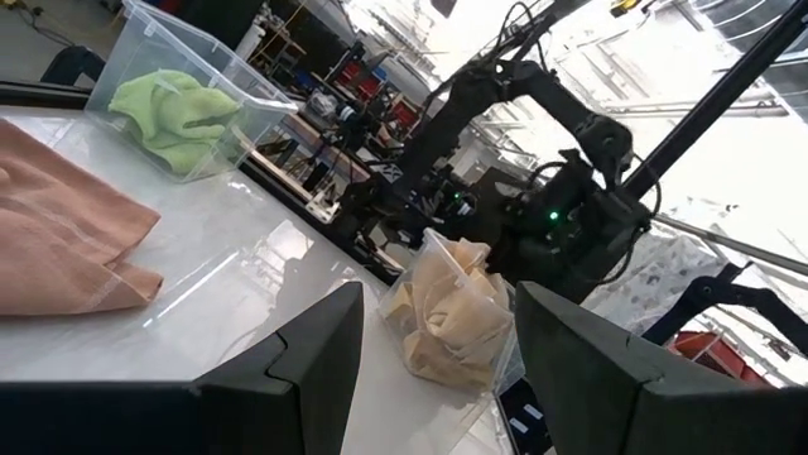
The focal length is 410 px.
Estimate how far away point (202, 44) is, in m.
0.637
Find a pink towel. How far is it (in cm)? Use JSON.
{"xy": [73, 225], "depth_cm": 31.7}
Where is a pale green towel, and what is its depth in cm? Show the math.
Position in the image: (181, 111)
Endpoints: (144, 147), (195, 79)
Apparent span = sqrt((195 - 144)**2 + (147 - 79)**2) = 85 px
True span ~ 11.2 cm
Distance from the camera = focal length * true span / apparent span = 410 * 11.2 / 85 = 54.0 cm
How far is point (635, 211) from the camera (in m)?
0.530
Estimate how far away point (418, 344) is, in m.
0.605
